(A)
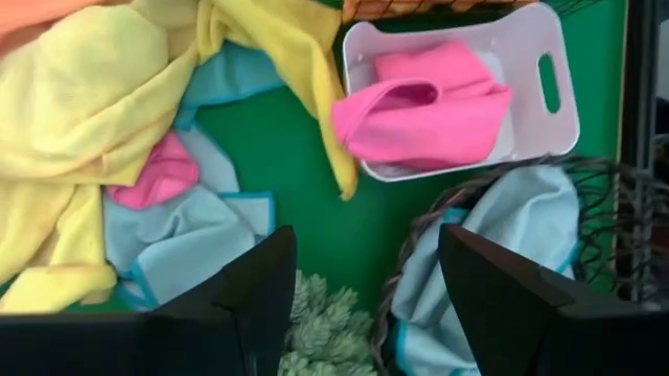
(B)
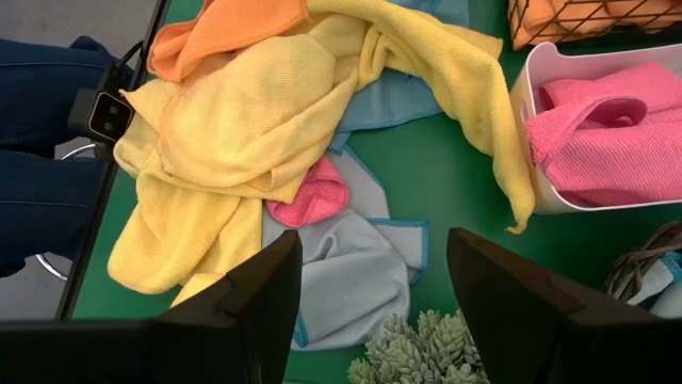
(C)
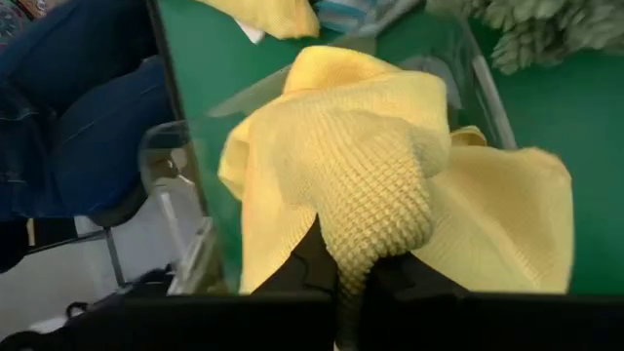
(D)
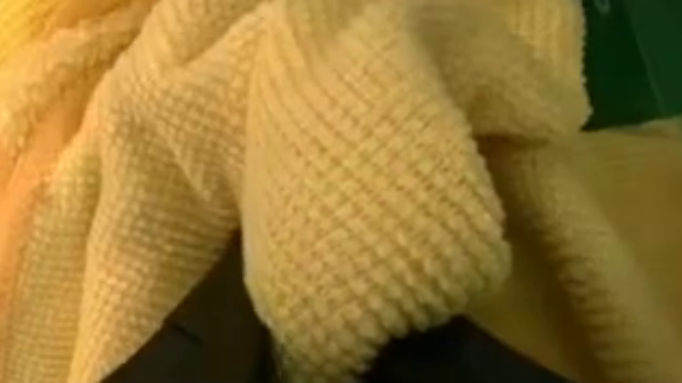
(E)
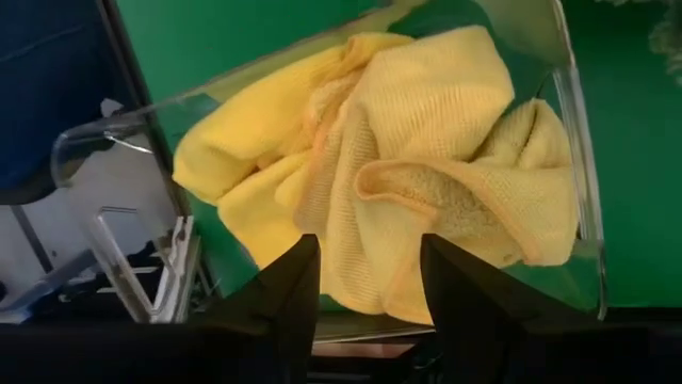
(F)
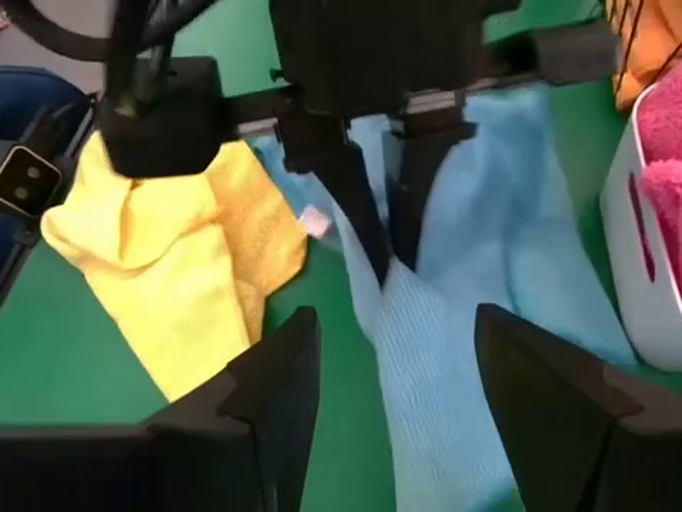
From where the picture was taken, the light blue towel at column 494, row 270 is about 281 mm away.
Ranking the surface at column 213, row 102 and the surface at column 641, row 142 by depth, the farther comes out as the surface at column 641, row 142.
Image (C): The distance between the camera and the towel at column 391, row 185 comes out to 80 mm.
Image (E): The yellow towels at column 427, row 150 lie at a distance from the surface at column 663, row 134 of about 170 mm.
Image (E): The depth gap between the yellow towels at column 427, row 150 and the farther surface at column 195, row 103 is 140 mm.
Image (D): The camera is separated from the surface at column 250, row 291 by 78 mm.
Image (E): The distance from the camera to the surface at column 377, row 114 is 139 mm.
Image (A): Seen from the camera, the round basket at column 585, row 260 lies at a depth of 355 mm.
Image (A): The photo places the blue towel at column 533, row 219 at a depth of 275 mm.
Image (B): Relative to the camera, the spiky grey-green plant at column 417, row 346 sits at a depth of 229 mm.
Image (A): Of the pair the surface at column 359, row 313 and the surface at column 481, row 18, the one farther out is the surface at column 481, row 18.
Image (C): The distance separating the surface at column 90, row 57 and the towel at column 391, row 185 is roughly 758 mm.
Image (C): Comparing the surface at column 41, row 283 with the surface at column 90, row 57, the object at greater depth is the surface at column 41, row 283.
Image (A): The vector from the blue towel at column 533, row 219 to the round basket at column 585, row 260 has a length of 140 mm.
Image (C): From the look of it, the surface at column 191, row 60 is 359 mm from the camera.
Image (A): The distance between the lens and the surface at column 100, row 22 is 287 mm.
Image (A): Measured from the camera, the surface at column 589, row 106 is 387 mm away.
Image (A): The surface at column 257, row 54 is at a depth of 349 mm.
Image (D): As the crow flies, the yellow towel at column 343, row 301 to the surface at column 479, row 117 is 40 mm.
